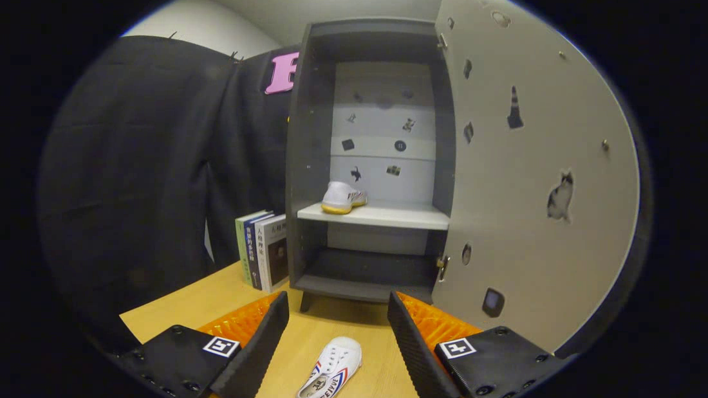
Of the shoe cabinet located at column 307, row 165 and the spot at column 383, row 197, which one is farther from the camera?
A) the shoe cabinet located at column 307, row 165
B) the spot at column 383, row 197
B)
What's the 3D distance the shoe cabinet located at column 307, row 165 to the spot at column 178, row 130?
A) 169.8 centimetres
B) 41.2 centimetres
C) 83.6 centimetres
C)
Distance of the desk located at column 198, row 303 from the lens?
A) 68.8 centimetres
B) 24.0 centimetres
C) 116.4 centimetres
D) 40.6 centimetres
D)
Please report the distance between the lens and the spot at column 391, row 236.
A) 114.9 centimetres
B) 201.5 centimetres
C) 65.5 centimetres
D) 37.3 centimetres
C)
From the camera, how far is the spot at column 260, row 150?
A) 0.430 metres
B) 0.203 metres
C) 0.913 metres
C)
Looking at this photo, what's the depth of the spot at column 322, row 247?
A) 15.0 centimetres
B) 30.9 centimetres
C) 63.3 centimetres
C)
